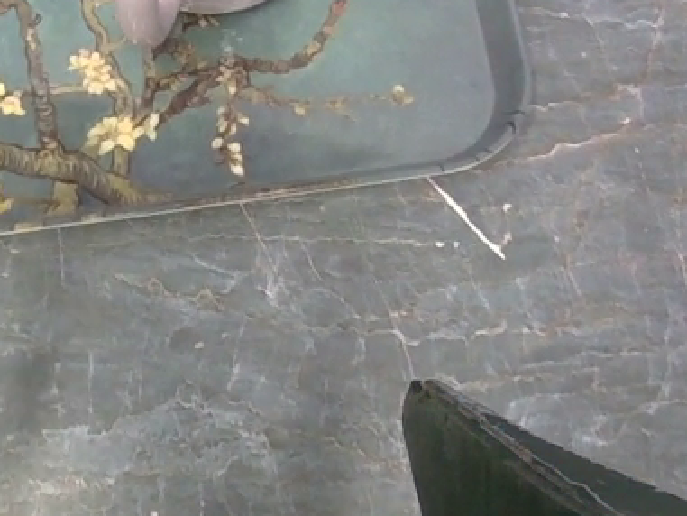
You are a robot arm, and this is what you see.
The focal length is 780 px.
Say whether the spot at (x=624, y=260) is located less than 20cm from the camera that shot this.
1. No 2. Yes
1.
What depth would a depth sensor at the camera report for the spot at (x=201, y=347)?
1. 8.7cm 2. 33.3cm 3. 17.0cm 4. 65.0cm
2.
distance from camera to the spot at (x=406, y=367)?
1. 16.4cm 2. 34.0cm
2.
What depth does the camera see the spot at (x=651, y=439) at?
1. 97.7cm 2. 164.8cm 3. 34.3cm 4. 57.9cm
3.
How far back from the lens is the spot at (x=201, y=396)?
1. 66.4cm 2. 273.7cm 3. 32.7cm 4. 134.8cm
3.
